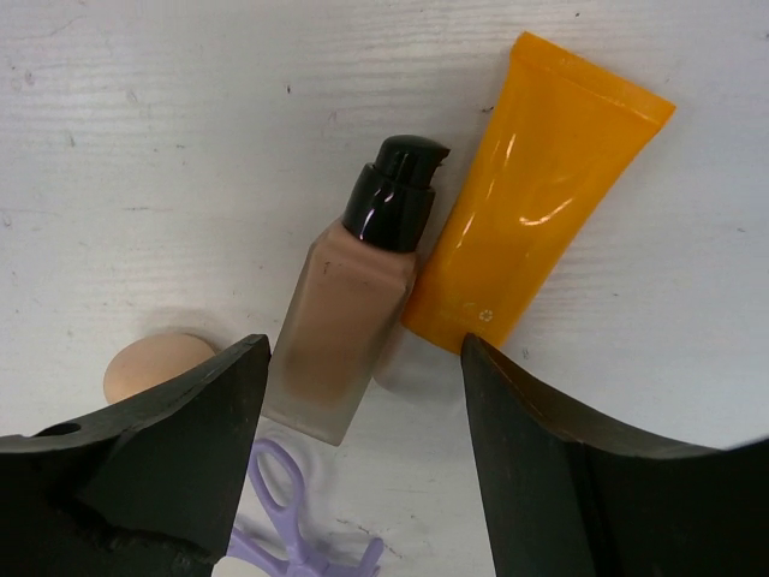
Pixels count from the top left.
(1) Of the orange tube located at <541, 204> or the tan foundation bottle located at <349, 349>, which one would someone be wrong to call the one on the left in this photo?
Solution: The orange tube.
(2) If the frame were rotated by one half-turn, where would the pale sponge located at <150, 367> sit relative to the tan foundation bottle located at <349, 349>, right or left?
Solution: Right.
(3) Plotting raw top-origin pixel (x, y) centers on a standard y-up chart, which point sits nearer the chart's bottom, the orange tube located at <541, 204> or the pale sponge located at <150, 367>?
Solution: The orange tube.
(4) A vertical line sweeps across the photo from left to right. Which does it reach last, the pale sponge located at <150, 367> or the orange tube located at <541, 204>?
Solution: The orange tube.
